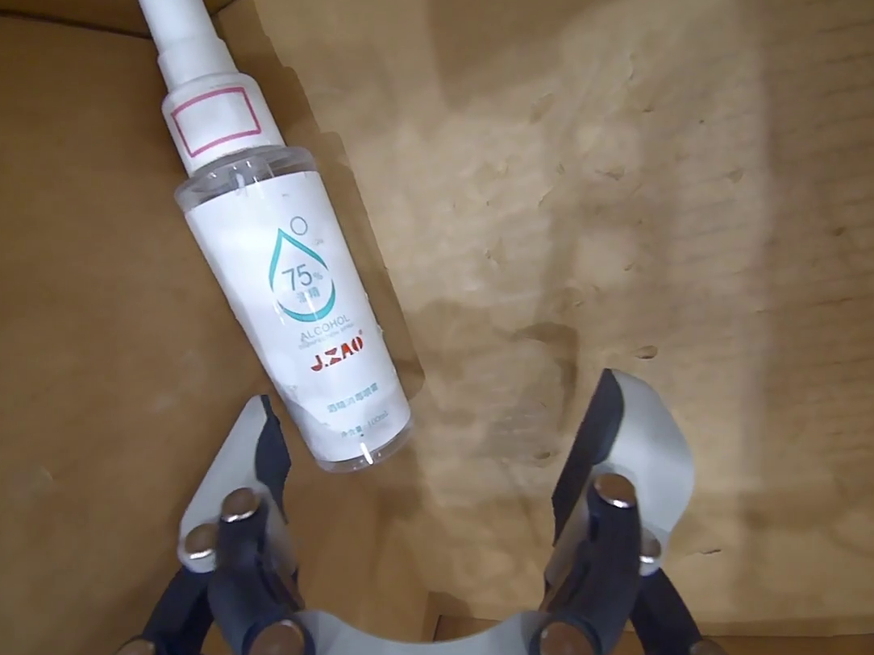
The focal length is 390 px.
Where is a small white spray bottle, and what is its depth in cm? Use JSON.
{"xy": [256, 208], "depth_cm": 10.7}
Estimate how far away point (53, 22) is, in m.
0.09
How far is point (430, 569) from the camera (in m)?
0.22
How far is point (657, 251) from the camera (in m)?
0.11
